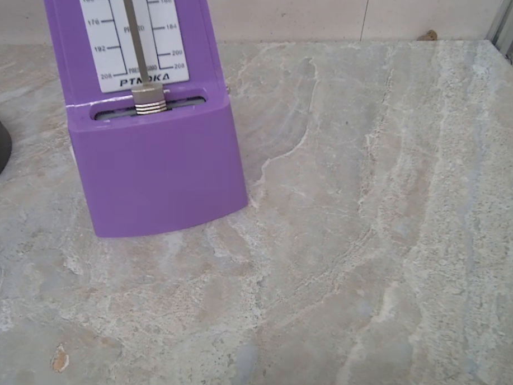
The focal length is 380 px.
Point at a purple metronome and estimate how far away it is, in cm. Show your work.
Location: (150, 127)
Edge pixels: (55, 55), (211, 25)
Apparent size = √((211 − 55)² + (55 − 25)²) = 159 px
Real size ≈ 7.5 cm
Depth = focal length × real size / apparent size = 380 × 7.5 / 159 = 17.9 cm
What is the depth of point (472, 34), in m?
0.406
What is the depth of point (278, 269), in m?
0.215
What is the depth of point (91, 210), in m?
0.214
